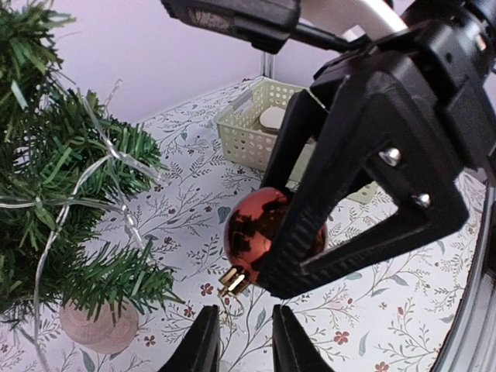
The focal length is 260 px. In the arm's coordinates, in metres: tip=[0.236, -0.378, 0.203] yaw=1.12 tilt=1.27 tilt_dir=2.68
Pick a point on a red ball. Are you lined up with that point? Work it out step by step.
Red ball: at (256, 220)
Going straight down, the gripper lands: below the image
Error right in the image ~ 0.004 m
Error up in the image ~ 0.034 m
Image right, in the arm's axes = (cos(yaw), sin(yaw)) = (cos(1.12), sin(1.12)) = (0.436, 0.900)
Image up, in the arm's axes = (-sin(yaw), cos(yaw)) = (-0.900, 0.436)
Move = error right * image right + error up * image up = 0.004 * (0.436, 0.900) + 0.034 * (-0.900, 0.436) = (-0.029, 0.018) m
New position = tip + move = (0.236, -0.378) + (-0.029, 0.018) = (0.207, -0.360) m
Distance to move = sqrt((-0.029)**2 + 0.018**2) = 0.034 m
Lined up (within 0.02 m)? 0.034 >= 0.02, so no
